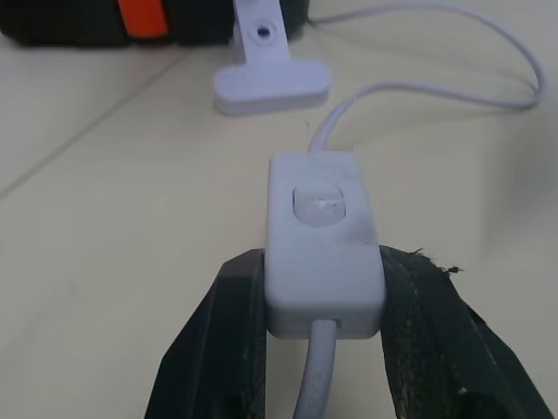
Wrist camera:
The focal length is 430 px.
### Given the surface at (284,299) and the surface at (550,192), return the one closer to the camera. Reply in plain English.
From the camera's viewpoint, the closer of the surface at (284,299) and the surface at (550,192) is the surface at (284,299).

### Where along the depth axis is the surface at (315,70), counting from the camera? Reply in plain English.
Measured from the camera, the surface at (315,70) is 28.4 cm away.

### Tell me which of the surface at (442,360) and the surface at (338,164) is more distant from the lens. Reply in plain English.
Out of the surface at (442,360) and the surface at (338,164), the one further from the camera is the surface at (338,164).

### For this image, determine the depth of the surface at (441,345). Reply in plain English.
The camera is separated from the surface at (441,345) by 6.1 cm.

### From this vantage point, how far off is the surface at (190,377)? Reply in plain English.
As far as I can tell, the surface at (190,377) is 6.2 cm from the camera.

